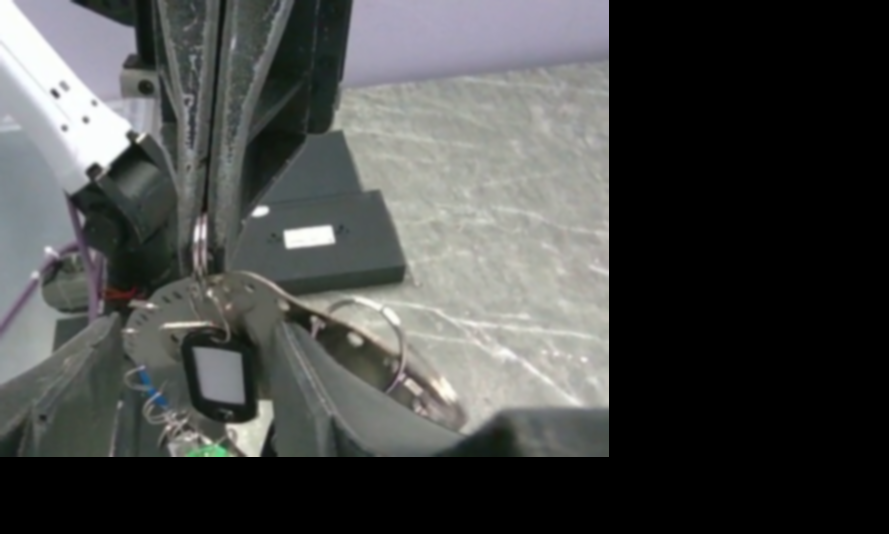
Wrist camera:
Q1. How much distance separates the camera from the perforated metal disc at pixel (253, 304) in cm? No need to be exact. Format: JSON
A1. {"answer_cm": 16}

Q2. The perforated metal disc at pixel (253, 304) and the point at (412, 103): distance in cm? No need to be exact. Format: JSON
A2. {"answer_cm": 65}

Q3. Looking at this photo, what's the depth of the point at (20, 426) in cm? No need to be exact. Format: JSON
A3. {"answer_cm": 8}

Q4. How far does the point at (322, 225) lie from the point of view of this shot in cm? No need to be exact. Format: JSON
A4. {"answer_cm": 60}

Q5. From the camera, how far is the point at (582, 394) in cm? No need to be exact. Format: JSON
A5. {"answer_cm": 50}

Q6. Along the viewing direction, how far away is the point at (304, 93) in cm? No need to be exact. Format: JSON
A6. {"answer_cm": 20}

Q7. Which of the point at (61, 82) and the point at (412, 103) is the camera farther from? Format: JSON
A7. {"answer": "point at (412, 103)"}

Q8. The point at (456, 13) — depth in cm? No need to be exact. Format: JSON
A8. {"answer_cm": 77}

